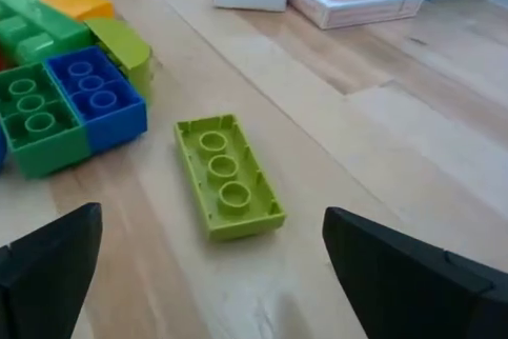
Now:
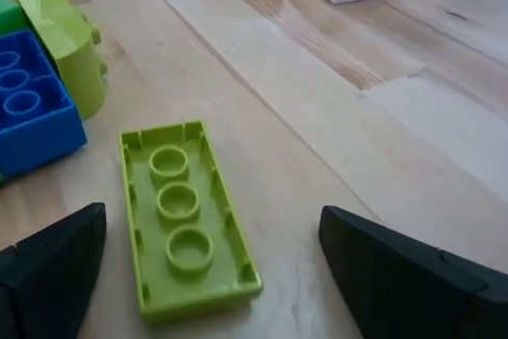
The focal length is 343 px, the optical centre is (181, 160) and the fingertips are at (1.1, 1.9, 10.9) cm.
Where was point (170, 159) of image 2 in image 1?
[213, 140]
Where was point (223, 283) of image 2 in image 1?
[258, 216]
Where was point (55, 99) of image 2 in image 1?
[125, 97]
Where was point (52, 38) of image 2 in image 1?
[122, 53]
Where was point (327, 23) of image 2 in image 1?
[317, 44]
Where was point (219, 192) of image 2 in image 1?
[250, 161]
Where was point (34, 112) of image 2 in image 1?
[113, 106]
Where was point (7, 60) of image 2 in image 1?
[83, 69]
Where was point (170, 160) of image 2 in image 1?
[213, 141]
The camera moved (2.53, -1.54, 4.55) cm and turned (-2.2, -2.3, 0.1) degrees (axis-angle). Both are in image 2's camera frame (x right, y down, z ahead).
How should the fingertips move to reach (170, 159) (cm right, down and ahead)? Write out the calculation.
In image 1: (213, 140)
Lens distortion: small
Corrected for the turn = (213, 140) rotated by (2.2, 2.3, -0.1) degrees = (227, 127)
Disparity in x = 227 - 170 = 57 px
Pixels from centre = 227 - 181 = 46 px
Depth = (focal length × move right - pixels from centre × move ahead) / disparity = (343 × 2.53 - 46 × 4.55) / 57 = (867.79 - 209.3) / 57 = 658.49 / 57 = 11.6 cm
Right of the camera = (x - centre x) × depth / focal length = (170 - 181) × 11.6 / 343 = -0.4 cm
Down from the camera = (y - centre y) × depth / focal length = (159 - 160) × 11.6 / 343 = 0.0 cm
From the fingertips = (right, down, depth) - fingertips = (-0.4, 0.0, 11.6) - (1.1, 1.9, 10.9) = (-1.5, -1.9, 0.7) cm
Between the fingers? maybe
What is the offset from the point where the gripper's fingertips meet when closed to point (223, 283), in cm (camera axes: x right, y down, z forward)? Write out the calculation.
In image 1: (258, 216)
Lens distortion: small
Corrected for the turn = (258, 216) rotated by (2.2, 2.3, -0.1) degrees = (272, 203)
Disparity in y = 203 - 283 = -80 px
Pixels from centre = 203 - 160 = 43 px
Depth = (focal length × move down - pixels from centre × move ahead) / disparity = (343 × (-1.54) - 43 × 4.55) / (-80) = (-528.22 - 195.65) / (-80) = -723.87 / (-80) = 9.0 cm
Right of the camera = (x - centre x) × depth / focal length = (223 - 181) × 9.0 / 343 = 1.1 cm
Down from the camera = (y - centre y) × depth / focal length = (283 - 160) × 9.0 / 343 = 3.2 cm
From the fingertips = (right, down, depth) - fingertips = (1.1, 3.2, 9.0) - (1.1, 1.9, 10.9) = (0.0, 1.3, -1.9) cm
Between the fingers? yes
